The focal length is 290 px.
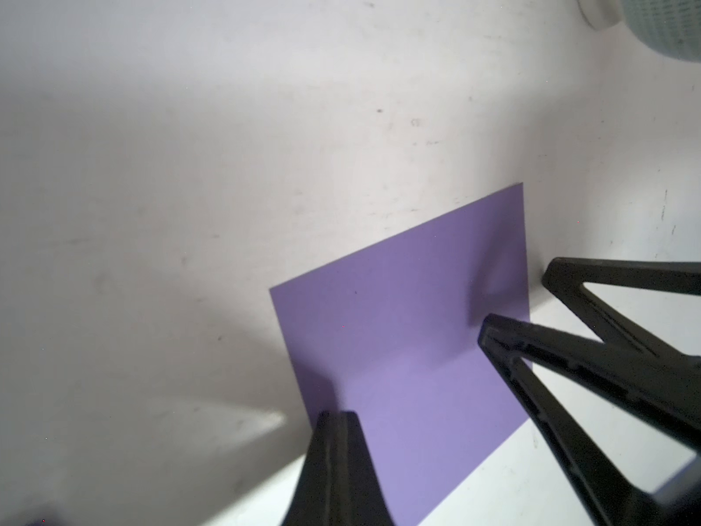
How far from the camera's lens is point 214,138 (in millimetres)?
70

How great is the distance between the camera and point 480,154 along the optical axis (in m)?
0.115

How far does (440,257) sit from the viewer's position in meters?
0.115

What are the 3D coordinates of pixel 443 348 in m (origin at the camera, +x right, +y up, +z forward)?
(0.038, -0.033, 0.125)

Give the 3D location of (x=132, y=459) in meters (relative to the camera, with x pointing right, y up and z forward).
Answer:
(-0.055, -0.046, 0.073)

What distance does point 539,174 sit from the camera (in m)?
0.138

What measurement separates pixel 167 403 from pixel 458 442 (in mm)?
124

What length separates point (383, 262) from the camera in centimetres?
10.1

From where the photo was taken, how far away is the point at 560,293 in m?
0.149

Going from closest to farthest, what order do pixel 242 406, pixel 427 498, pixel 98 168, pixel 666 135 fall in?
pixel 98 168 < pixel 242 406 < pixel 427 498 < pixel 666 135

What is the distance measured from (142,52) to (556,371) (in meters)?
0.137

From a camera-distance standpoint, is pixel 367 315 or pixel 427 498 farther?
pixel 427 498

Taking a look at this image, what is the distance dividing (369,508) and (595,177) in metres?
0.189

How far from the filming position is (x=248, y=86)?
71 millimetres

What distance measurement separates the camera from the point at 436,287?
116mm

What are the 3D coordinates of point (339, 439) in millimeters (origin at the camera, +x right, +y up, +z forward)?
(-3, -47, 84)

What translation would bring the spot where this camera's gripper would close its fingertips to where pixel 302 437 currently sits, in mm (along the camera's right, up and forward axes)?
(-13, -5, 1)

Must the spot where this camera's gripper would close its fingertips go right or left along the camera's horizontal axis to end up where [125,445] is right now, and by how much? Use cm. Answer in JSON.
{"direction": "left", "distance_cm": 5.3}

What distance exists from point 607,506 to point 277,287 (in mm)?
116

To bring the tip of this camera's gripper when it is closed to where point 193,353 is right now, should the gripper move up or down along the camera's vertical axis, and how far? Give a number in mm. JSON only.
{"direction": "up", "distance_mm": 26}

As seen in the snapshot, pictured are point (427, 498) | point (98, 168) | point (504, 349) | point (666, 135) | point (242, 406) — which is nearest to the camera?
point (98, 168)

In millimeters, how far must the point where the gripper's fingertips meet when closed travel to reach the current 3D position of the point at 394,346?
31

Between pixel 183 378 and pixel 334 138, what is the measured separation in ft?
0.240

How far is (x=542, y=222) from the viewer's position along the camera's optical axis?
145mm

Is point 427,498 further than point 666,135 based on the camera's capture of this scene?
No

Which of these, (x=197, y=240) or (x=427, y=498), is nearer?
(x=197, y=240)
